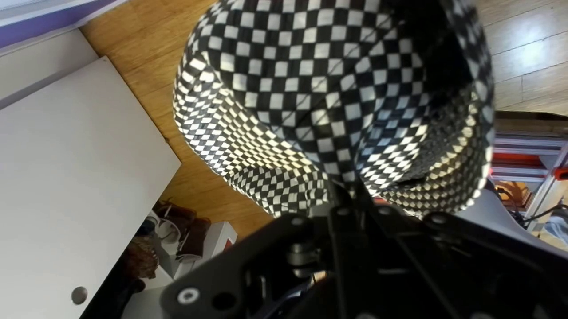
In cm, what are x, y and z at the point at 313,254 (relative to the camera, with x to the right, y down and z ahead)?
(1.0, 3.5, 12.3)

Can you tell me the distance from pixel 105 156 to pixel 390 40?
1579mm

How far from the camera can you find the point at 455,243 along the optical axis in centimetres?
11.3

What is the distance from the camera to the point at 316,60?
0.14 metres

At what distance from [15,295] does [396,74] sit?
1.34 m

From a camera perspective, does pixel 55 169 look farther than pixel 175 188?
No

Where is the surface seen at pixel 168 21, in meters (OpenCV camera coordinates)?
(-0.548, -0.652, 1.512)

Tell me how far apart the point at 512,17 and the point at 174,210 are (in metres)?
2.12

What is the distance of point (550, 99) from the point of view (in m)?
1.47

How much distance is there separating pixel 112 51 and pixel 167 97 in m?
0.33

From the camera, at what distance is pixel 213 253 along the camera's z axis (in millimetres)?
2113

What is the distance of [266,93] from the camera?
140mm

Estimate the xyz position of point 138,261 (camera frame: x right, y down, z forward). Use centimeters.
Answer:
(-88.2, 59.5, 194.3)

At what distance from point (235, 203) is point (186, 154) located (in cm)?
45.9

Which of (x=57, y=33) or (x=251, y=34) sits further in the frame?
(x=57, y=33)

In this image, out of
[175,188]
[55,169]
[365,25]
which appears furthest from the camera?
[175,188]

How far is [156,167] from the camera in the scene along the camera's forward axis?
1.77 metres

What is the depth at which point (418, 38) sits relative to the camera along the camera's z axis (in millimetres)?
134

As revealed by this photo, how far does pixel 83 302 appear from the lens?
4.042 ft

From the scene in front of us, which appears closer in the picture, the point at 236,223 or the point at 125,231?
the point at 125,231

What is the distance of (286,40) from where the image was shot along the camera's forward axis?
138mm

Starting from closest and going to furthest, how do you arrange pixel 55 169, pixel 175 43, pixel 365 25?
pixel 365 25 < pixel 55 169 < pixel 175 43

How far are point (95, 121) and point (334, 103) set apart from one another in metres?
1.58
